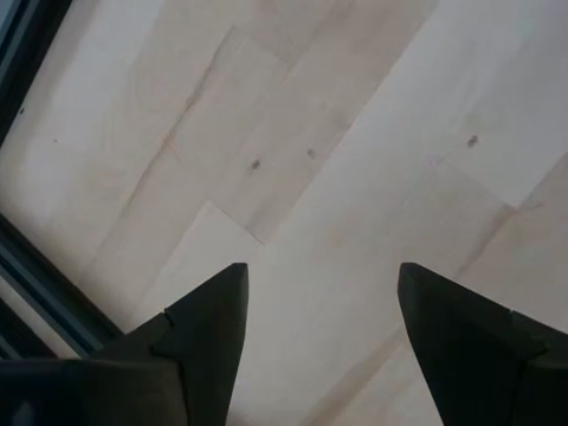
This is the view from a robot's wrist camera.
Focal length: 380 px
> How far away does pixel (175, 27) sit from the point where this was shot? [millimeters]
240
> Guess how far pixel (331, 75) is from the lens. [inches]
8.3
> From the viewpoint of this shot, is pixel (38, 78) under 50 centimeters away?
Yes
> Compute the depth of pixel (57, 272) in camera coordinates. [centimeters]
27.5
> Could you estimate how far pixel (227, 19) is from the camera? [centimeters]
22.9
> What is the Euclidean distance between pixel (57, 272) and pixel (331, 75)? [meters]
0.232
